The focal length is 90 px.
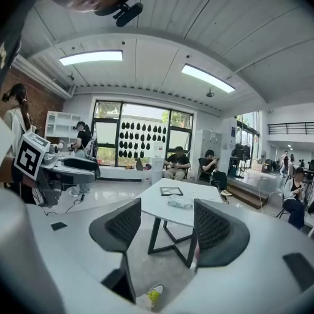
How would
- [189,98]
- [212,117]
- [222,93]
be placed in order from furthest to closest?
[212,117], [189,98], [222,93]

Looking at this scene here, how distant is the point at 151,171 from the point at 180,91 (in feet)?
8.52

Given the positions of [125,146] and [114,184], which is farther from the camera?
[125,146]

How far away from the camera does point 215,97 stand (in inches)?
87.74

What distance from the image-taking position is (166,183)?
3.478ft

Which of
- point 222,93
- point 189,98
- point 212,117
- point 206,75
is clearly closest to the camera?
point 206,75

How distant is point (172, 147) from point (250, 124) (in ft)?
17.00

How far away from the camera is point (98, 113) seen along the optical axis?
278.5 centimetres

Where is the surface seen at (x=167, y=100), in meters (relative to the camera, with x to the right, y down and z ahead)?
(0.313, -1.831, 2.671)

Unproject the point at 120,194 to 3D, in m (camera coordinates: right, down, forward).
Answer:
(-0.876, 0.891, 2.075)

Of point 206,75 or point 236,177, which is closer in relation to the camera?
point 206,75

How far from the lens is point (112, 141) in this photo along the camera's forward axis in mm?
2998

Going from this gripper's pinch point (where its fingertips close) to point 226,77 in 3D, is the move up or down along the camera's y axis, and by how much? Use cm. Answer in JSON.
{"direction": "up", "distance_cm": 184.8}

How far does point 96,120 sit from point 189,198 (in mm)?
3506

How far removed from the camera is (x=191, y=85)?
6.433ft

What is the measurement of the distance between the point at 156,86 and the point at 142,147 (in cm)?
199.7

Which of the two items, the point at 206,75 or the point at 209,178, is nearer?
the point at 206,75

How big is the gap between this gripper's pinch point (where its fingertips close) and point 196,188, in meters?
1.01

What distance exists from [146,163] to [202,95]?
2.94 meters

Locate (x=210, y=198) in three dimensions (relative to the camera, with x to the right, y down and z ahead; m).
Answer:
(0.485, 0.388, 0.725)

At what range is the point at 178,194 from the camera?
0.81 m

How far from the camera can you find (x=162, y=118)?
317.3 centimetres

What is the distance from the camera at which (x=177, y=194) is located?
808 mm

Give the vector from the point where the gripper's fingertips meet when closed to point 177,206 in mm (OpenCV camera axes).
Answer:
(134, 316, 516)

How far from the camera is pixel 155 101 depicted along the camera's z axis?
2.71 meters

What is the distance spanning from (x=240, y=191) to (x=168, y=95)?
12.290 feet

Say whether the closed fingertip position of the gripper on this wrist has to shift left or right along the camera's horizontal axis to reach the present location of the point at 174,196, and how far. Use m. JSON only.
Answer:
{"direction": "right", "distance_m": 0.130}
